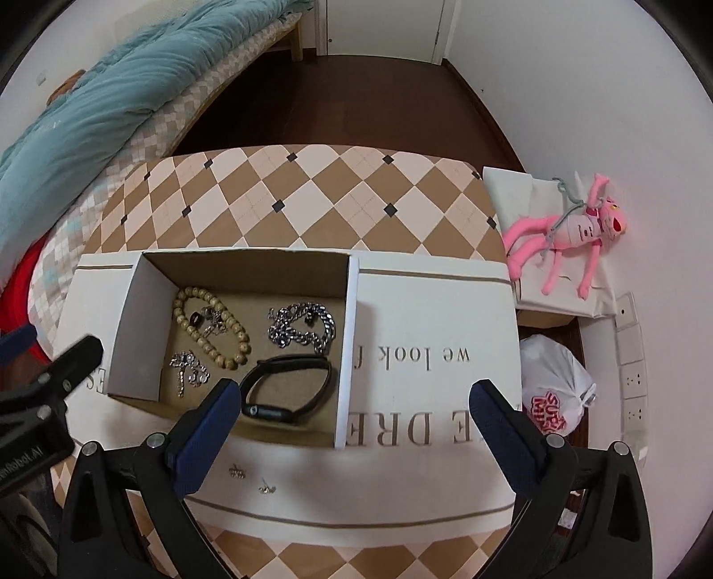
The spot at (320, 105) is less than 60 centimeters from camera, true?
No

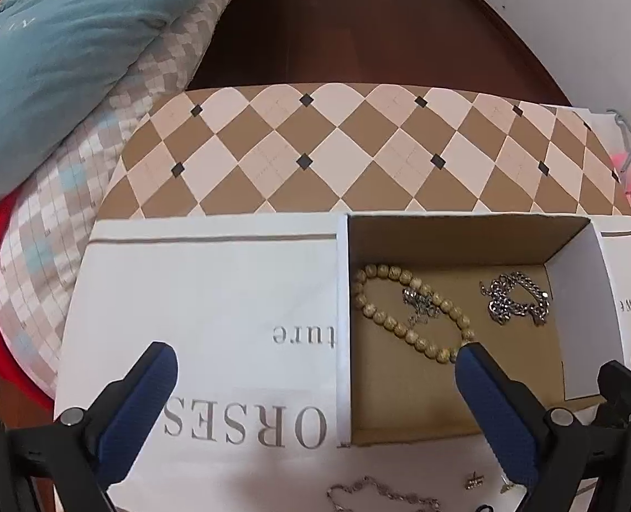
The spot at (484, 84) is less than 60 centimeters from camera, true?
No

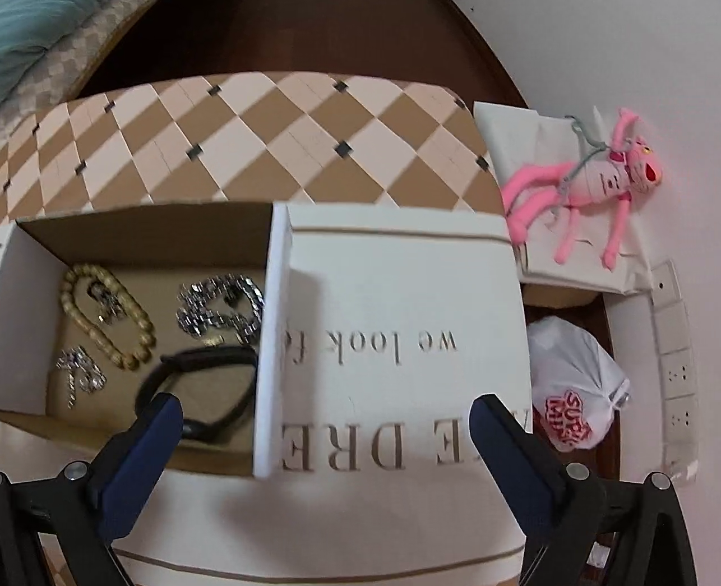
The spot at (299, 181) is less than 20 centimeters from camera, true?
No

